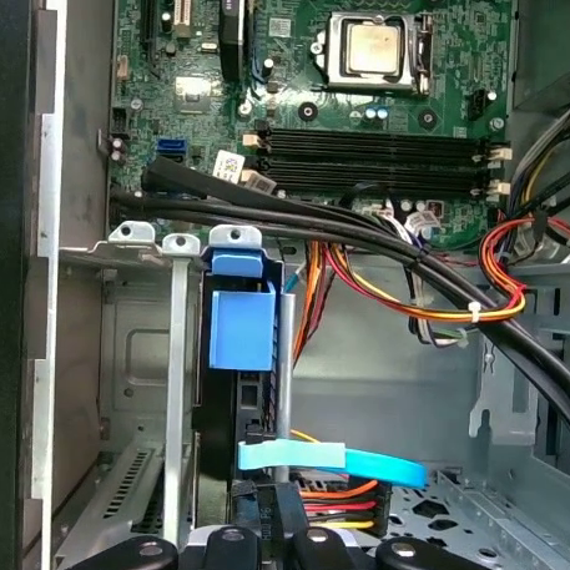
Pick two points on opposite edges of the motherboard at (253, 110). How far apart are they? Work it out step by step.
Real size: about 24.3 cm
Edge pixels: (114, 102), (505, 125)
Apparent size = sqrt((505 - 114)^2 + (125 - 102)^2) = 392 px
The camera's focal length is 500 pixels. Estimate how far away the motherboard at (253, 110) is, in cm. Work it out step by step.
Depth = focal length * real size / apparent size = 500 * 24.3 / 392 = 31.0 cm
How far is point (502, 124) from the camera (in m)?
0.30
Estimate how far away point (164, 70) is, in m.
0.30
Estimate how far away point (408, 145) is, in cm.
30.0
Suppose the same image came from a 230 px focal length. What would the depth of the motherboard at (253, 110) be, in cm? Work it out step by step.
Depth = focal length * real size / apparent size = 230 * 24.3 / 392 = 14.3 cm
